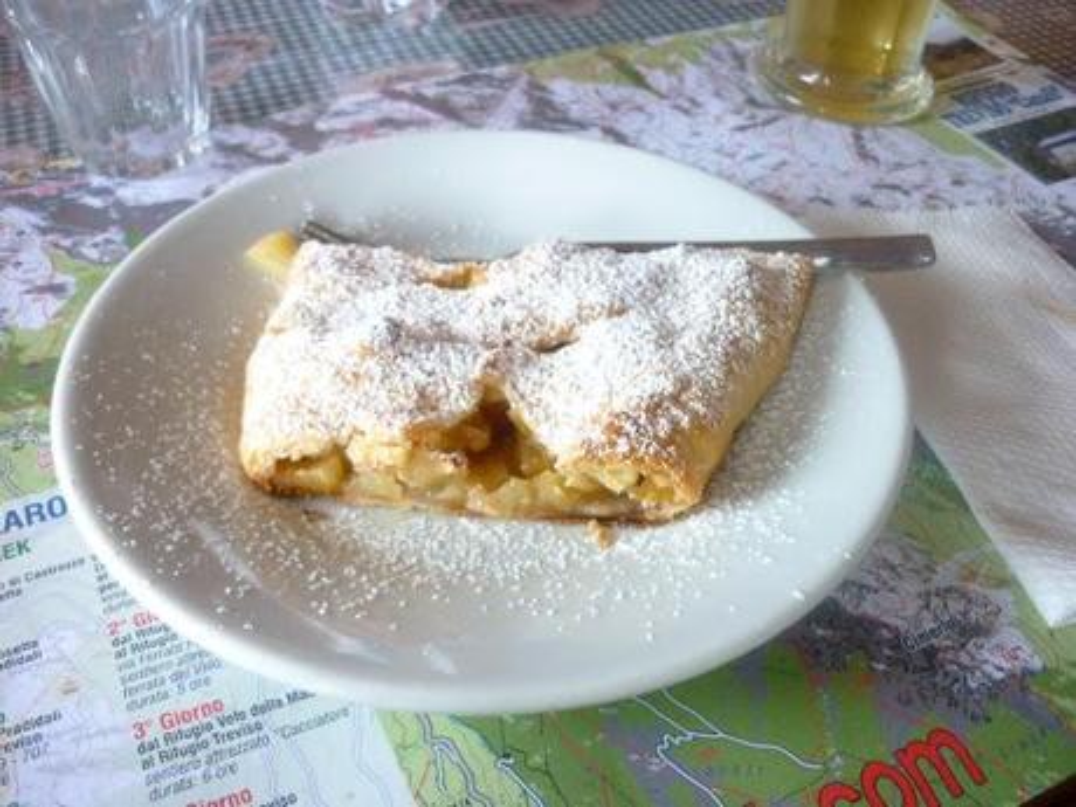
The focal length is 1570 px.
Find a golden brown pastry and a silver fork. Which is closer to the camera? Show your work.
Golden brown pastry: pixel (515, 377), depth ≈ 41.7 cm
Silver fork: pixel (810, 249), depth ≈ 46.8 cm
Compare the depths: 41.7 < 46.8
Closer: golden brown pastry
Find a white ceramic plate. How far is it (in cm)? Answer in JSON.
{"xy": [459, 569], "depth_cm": 38.0}
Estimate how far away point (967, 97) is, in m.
0.627
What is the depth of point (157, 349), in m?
0.431
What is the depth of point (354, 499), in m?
0.410
